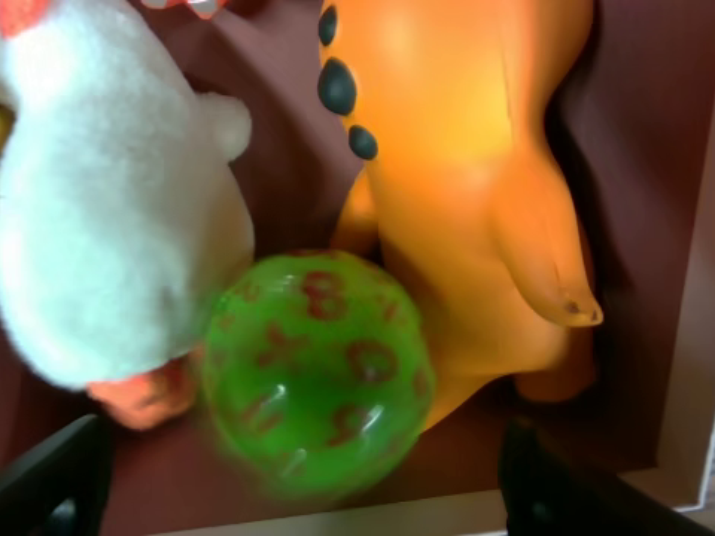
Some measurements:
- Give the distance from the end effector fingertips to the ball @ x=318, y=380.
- 21 millimeters
